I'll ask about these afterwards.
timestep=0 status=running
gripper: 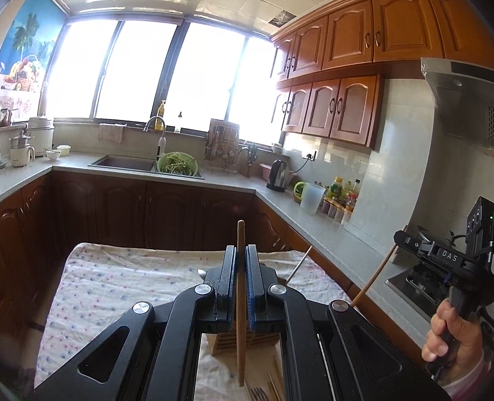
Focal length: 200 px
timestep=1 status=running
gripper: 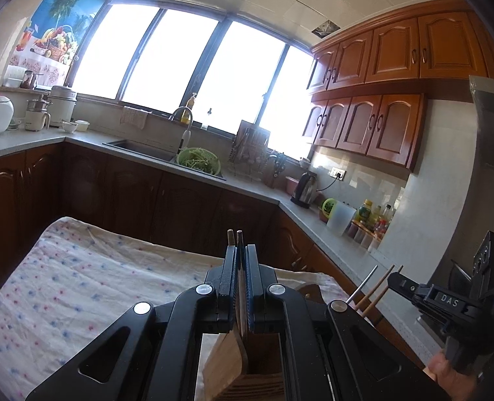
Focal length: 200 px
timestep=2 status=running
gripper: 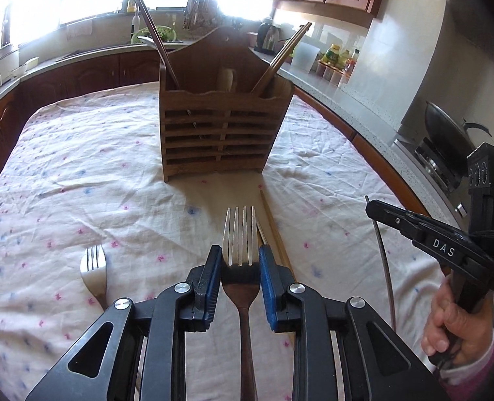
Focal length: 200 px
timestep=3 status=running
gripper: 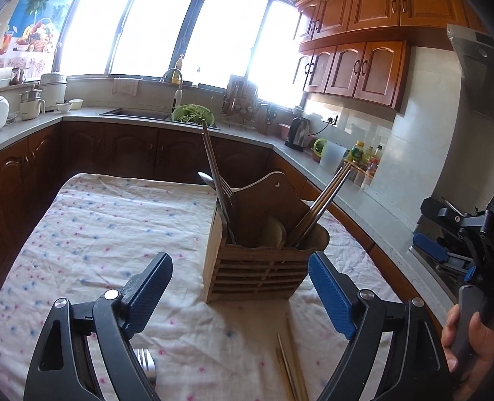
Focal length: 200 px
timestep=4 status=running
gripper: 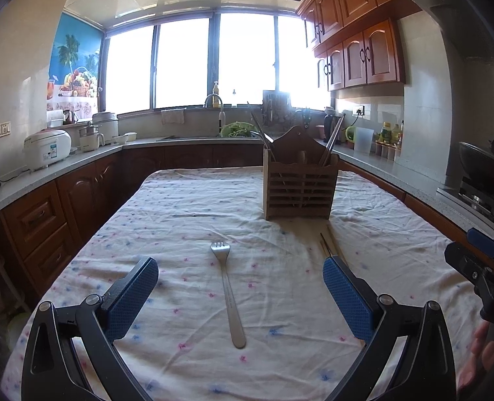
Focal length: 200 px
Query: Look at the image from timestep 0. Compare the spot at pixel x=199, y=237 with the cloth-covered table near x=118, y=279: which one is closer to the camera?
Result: The closer one is the cloth-covered table near x=118, y=279.
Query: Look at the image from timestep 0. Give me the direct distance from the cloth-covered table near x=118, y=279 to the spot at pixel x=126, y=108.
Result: 1717 mm or so.
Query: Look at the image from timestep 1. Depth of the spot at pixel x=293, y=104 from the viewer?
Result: About 1808 mm from the camera.
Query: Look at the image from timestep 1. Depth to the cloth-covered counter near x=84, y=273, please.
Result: 253 mm.
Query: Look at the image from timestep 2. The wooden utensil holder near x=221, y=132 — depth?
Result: Estimated at 214 mm.
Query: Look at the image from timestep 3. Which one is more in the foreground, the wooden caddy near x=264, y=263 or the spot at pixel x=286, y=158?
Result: The wooden caddy near x=264, y=263, I think.
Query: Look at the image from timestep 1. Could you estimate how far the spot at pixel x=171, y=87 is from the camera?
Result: Its depth is about 1509 mm.
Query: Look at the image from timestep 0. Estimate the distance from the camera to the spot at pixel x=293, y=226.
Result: Approximately 948 mm.
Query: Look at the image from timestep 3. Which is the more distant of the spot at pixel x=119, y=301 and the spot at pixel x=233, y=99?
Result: Farther: the spot at pixel x=233, y=99
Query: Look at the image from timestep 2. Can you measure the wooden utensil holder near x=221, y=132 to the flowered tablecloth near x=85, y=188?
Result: About 184 mm apart.
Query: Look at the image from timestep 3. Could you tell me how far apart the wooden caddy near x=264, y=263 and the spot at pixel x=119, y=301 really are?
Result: I'd say 197 mm.
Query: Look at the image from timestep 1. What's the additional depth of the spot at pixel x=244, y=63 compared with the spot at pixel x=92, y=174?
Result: 663 mm behind.
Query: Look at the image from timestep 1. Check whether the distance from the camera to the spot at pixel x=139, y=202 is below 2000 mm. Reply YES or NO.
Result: YES
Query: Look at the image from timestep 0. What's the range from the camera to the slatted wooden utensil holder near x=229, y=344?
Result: Around 292 mm.
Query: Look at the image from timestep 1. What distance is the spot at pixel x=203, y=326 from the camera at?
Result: Maybe 65 mm.
